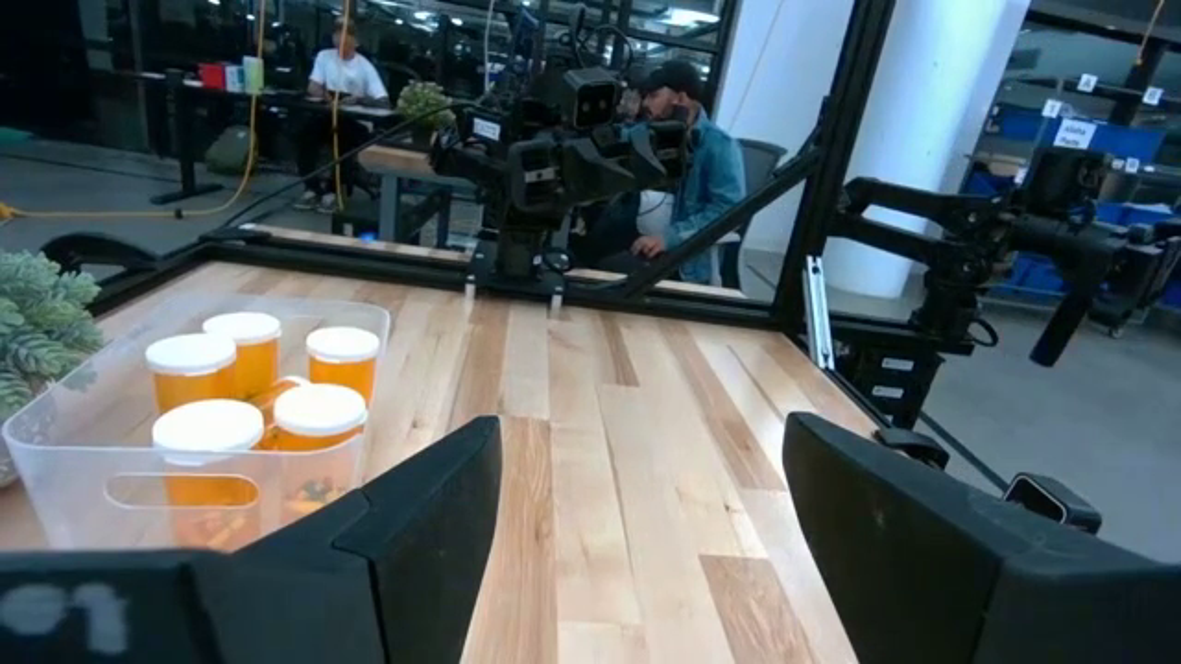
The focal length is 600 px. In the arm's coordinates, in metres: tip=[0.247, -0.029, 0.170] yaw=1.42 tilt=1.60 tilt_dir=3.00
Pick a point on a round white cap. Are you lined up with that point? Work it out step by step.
Round white cap: at (338, 343)
Going straight down, the gripper lands: below the image
Error right in the image: about -0.147 m
Error up in the image: about 0.226 m
Image right, in the arm's axes = (cos(yaw), sin(yaw)) = (cos(1.42), sin(1.42)) = (0.150, 0.989)
Image up, in the arm's axes = (-sin(yaw), cos(yaw)) = (-0.989, 0.150)
Move = error right * image right + error up * image up = -0.147 * (0.150, 0.989) + 0.226 * (-0.989, 0.150) = (-0.246, -0.111) m
Target = tip + move = (0.247, -0.029) + (-0.246, -0.111) = (0.001, -0.140) m
Distance to move = sqrt((-0.246)^2 + (-0.111)^2) = 0.270 m
Lined up (within 0.02 m)? 0.270 >= 0.02, so no
